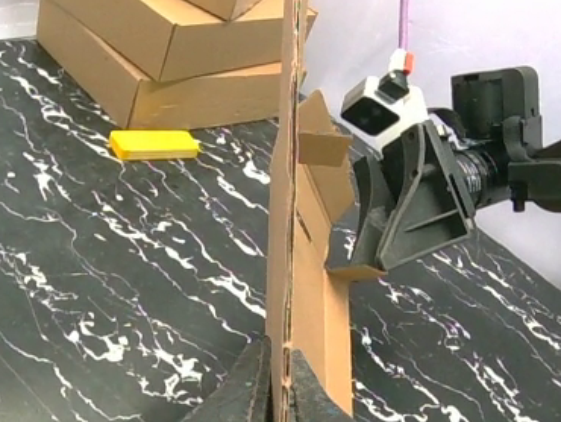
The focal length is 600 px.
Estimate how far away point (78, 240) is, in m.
0.48
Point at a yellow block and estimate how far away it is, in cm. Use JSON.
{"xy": [131, 144], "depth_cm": 57.6}
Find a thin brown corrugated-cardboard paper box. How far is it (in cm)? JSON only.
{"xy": [238, 96], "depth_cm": 68.7}
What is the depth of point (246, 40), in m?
0.64
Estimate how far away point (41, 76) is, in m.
0.62
